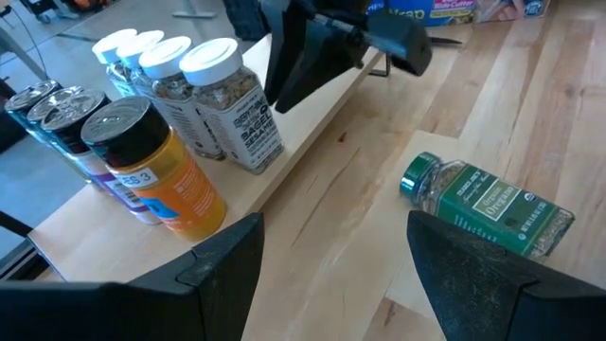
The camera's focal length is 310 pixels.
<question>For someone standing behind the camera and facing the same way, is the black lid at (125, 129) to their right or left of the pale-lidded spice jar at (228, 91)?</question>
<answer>Left</answer>
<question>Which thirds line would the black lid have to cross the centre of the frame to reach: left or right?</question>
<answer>Right</answer>
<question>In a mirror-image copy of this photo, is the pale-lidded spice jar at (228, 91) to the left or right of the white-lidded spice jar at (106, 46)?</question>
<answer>Left</answer>
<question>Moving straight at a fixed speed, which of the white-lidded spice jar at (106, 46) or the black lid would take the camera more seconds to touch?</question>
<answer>The white-lidded spice jar</answer>
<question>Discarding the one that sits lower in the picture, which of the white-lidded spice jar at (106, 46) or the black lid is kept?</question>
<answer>The white-lidded spice jar</answer>
